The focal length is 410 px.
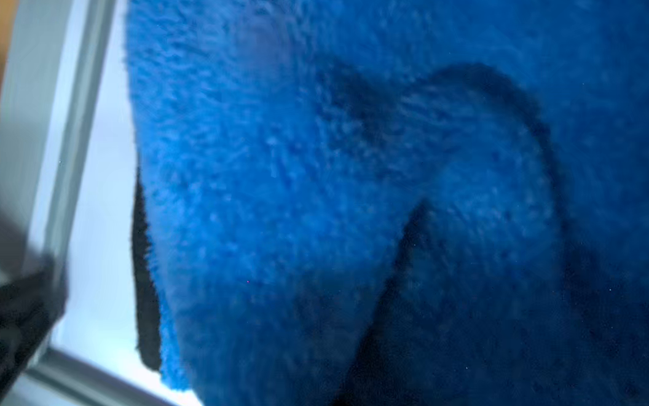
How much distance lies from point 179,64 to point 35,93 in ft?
0.261

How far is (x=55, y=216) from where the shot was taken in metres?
0.124

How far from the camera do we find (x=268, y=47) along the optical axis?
0.073 metres

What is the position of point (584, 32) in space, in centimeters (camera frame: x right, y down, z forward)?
(4.9, -3.1, 8.6)

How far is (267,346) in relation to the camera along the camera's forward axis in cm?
7.4

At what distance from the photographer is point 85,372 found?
0.429ft

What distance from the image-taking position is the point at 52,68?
0.118 meters

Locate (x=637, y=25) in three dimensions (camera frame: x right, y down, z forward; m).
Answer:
(0.059, -0.032, 0.086)

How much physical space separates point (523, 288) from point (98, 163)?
11.7cm

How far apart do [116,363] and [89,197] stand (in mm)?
49

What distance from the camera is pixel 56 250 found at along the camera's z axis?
0.126m

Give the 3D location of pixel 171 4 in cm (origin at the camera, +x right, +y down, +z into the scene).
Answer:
(-3.2, -3.8, 7.7)

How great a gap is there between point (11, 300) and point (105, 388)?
41 millimetres

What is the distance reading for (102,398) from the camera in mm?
131

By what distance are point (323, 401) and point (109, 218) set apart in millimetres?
85

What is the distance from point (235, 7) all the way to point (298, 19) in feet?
0.040

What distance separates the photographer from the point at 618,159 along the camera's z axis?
3.52 inches

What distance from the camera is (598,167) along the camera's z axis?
9.0cm
